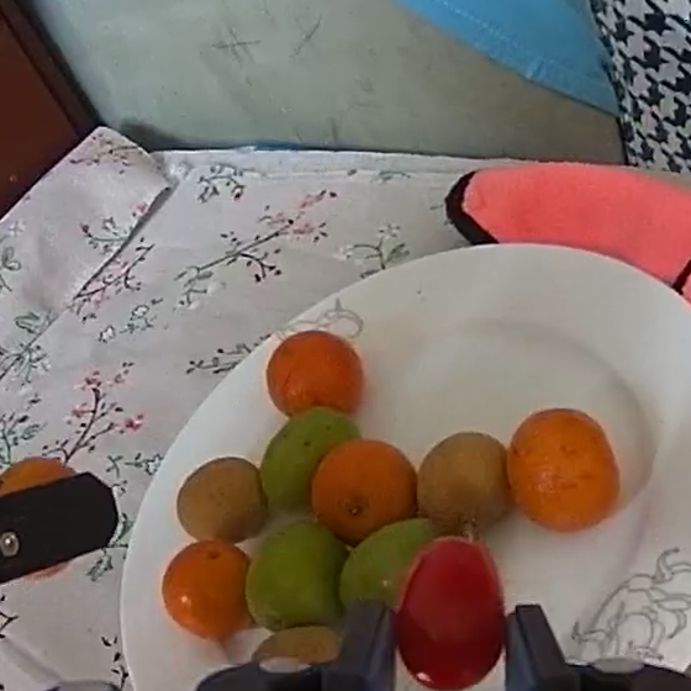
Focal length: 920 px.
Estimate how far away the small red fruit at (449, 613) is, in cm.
13.9
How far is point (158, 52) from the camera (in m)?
0.460
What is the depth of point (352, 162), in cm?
43.4
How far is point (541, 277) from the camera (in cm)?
31.1
